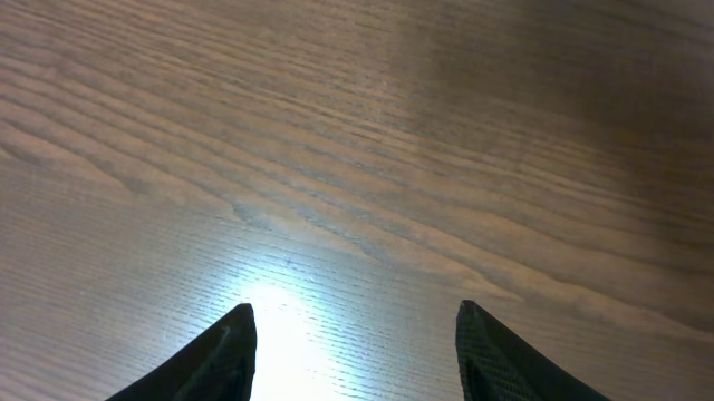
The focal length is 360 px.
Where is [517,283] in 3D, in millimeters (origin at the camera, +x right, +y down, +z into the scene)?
(112, 58, 246)

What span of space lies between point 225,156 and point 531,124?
20.8 centimetres

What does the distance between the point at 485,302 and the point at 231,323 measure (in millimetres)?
209

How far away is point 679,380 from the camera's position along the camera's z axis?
0.244 meters

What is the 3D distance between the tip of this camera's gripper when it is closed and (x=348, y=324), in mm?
167

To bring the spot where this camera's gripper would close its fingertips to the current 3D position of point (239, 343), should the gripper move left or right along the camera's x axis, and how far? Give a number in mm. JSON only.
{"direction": "left", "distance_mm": 26}

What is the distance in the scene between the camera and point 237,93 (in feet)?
0.813

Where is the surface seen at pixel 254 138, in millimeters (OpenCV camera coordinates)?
(-68, -41, 249)

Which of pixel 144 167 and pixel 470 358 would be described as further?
pixel 144 167

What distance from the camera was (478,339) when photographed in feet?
0.257

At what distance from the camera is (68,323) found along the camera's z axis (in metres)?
0.262

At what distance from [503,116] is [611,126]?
0.071 metres

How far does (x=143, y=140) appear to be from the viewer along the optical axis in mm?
253

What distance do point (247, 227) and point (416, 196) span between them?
119mm

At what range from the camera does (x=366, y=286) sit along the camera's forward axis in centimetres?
25.1

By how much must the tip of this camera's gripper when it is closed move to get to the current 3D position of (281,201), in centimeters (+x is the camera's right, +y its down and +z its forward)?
(-4.9, -3.3, 15.6)

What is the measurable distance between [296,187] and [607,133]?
8.31 inches

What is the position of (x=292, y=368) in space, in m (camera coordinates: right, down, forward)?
(-0.043, 0.121, 0.256)

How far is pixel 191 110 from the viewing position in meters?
0.250

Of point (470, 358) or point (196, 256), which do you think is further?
point (196, 256)

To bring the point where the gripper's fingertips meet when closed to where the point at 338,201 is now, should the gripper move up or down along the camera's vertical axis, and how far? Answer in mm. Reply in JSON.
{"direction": "up", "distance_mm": 33}

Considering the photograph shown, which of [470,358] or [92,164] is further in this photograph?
[92,164]

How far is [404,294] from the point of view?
250mm

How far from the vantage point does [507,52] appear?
238 mm

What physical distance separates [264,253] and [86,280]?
13.4 cm
